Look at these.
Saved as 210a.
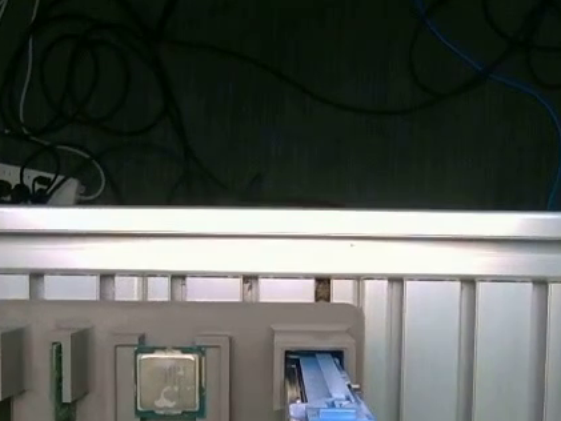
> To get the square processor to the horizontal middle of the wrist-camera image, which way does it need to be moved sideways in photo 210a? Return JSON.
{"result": "right"}
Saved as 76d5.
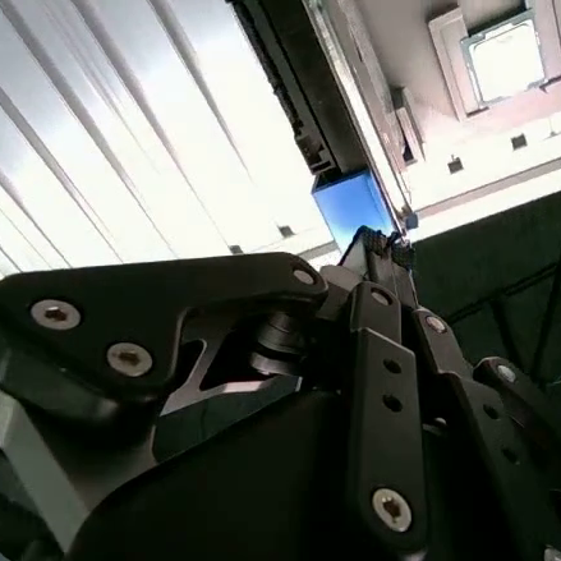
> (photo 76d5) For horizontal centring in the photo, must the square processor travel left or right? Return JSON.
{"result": "left"}
